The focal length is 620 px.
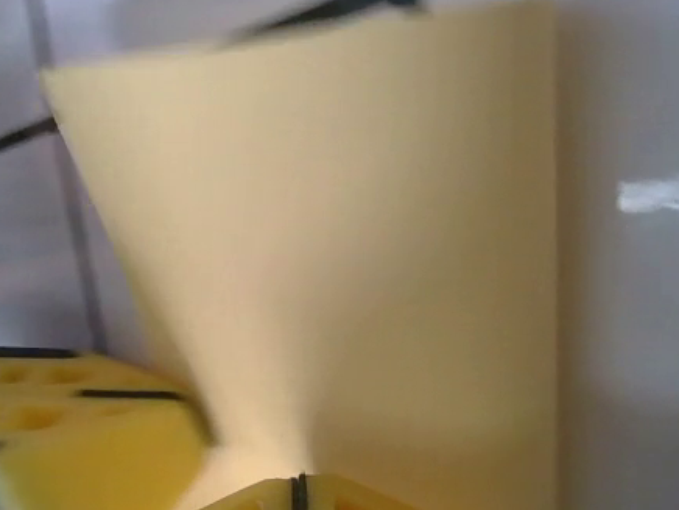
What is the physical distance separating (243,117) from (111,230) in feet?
0.175

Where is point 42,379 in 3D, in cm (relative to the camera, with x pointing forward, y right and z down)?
(12.6, -6.4, 2.7)

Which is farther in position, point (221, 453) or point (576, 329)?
point (221, 453)

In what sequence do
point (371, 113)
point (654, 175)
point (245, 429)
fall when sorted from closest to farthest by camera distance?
point (654, 175) → point (371, 113) → point (245, 429)

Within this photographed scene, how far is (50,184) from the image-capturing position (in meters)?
0.151

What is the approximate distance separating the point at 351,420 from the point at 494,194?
0.140ft

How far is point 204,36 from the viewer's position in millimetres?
102

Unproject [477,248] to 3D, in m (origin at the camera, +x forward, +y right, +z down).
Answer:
(0.077, 0.017, -0.001)

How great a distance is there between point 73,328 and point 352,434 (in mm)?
96

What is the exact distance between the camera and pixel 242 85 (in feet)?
0.320

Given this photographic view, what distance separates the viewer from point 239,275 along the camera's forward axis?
10.7 centimetres

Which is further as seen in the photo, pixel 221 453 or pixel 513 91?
pixel 221 453

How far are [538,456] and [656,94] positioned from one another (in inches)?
1.68

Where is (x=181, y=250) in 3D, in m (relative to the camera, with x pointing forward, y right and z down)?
(0.117, -0.031, -0.001)

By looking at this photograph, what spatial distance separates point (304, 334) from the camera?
0.324 ft

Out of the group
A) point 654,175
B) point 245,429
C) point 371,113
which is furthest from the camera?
point 245,429

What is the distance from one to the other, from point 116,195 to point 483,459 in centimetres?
9.2

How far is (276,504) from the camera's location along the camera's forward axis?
0.257ft

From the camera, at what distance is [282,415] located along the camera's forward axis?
106 mm

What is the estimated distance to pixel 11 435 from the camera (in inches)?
3.94

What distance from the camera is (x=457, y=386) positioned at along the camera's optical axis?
0.269ft

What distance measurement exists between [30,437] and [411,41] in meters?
0.087

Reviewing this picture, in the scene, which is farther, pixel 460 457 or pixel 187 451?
pixel 187 451
